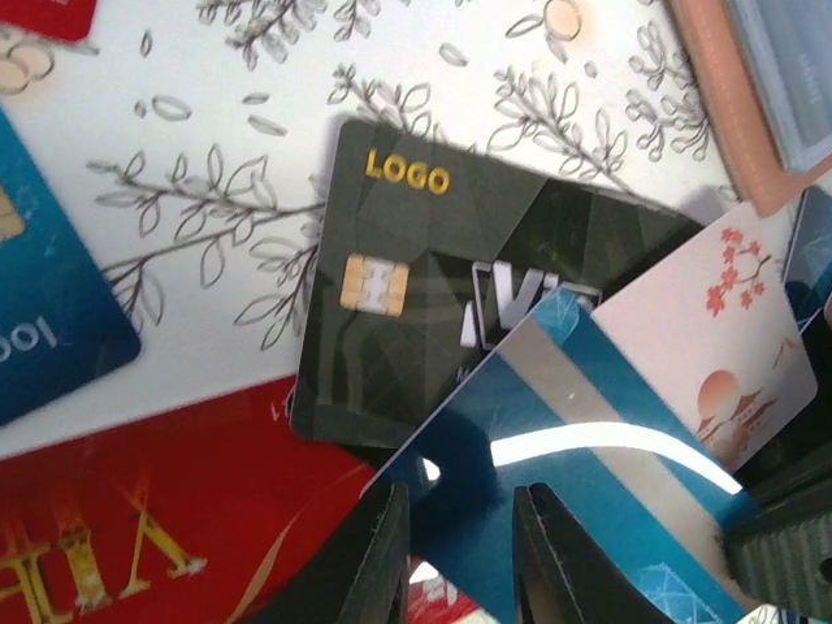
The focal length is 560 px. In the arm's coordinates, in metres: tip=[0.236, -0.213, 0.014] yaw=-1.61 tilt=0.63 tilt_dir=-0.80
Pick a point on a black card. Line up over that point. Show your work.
Black card: at (419, 286)
Where the gripper would land: (449, 504)
Error right in the image ≈ -0.005 m
Error up in the image ≈ 0.039 m
Image right, in the arm's axes = (cos(yaw), sin(yaw)) = (cos(-1.61), sin(-1.61)) = (-0.039, -0.999)
Image up, in the arm's axes = (-sin(yaw), cos(yaw)) = (0.999, -0.039)
Move = error right · image right + error up · image up = -0.005 · (-0.039, -0.999) + 0.039 · (0.999, -0.039) = (0.039, 0.003) m
Target = tip + move = (0.236, -0.213) + (0.039, 0.003) = (0.275, -0.210) m
Length of the move = √(0.039² + 0.003²) = 0.039 m
Lined up already (within 0.02 m)? 0.039 ≥ 0.02, so no
